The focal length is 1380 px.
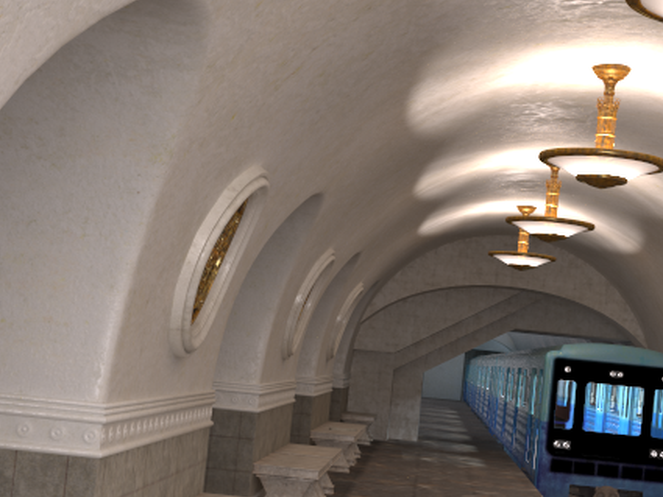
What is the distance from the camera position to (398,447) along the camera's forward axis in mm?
24729

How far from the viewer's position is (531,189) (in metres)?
18.4

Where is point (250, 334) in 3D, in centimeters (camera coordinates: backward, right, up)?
(-1261, -73, -78)

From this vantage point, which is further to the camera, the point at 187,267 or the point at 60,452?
the point at 187,267

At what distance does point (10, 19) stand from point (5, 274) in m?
2.94

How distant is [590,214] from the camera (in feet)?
64.1

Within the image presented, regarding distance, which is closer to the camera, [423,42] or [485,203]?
[423,42]

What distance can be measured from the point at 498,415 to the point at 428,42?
25.1 m

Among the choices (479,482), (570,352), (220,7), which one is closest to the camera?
(220,7)

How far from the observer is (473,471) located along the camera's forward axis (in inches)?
822

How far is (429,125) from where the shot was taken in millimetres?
11853

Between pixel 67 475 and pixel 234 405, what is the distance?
600 cm

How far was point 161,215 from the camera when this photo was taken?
675 cm

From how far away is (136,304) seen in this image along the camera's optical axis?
689cm

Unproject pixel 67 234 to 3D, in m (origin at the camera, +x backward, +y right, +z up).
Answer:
(-6.60, -1.24, 0.07)

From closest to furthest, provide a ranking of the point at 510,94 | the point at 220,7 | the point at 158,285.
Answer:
the point at 220,7 → the point at 158,285 → the point at 510,94

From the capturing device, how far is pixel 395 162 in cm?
1281

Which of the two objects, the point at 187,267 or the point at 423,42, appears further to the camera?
the point at 423,42

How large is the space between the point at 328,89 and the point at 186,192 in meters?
1.61

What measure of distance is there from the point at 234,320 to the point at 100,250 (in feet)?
19.9

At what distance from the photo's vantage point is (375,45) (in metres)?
8.10

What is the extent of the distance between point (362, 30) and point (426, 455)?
1655 centimetres

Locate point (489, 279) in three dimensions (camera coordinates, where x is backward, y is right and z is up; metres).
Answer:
(-25.02, 2.86, -0.57)
